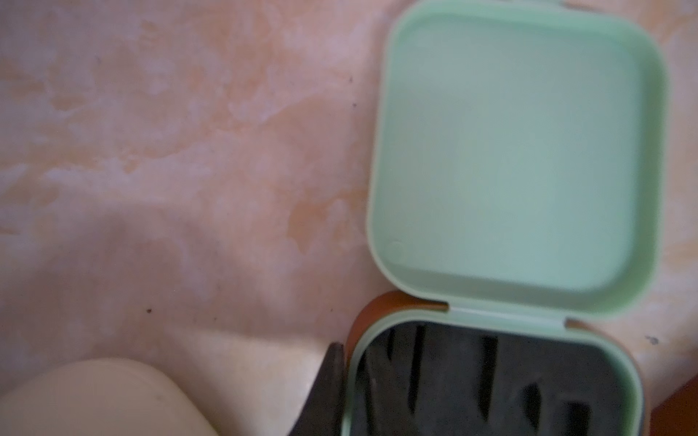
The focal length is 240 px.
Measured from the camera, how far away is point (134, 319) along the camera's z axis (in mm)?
102

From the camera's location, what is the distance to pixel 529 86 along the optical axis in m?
0.09

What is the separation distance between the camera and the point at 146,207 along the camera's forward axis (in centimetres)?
10.0

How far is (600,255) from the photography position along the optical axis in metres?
0.09

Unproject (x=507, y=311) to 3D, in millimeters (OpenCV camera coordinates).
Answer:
(57, 33, 90)

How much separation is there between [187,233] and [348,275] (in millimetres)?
68

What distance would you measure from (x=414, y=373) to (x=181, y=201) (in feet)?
0.37

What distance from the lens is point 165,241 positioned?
0.10 meters

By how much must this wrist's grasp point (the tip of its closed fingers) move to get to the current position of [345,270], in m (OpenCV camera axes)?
(-0.003, -0.029, 0.006)

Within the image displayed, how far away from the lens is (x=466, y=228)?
0.09 m

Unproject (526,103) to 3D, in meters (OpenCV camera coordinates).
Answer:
(0.063, -0.038, 0.088)

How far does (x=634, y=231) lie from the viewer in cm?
8.8

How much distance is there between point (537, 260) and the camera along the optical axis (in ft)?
0.29

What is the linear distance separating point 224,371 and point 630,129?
7.06 inches

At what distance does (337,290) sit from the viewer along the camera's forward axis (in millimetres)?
101

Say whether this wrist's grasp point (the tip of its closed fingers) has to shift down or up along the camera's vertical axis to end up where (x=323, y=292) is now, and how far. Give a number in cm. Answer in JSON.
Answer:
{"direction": "up", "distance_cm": 2.1}

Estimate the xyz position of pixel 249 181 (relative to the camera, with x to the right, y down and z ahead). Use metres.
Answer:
(-0.041, -0.013, 0.099)

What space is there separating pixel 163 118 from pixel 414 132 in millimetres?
99

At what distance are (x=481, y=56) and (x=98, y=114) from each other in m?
0.15

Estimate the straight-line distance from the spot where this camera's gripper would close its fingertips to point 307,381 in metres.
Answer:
0.03

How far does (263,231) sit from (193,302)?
1.61 inches

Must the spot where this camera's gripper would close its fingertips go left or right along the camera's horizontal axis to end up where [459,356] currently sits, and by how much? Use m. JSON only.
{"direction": "right", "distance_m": 0.041}
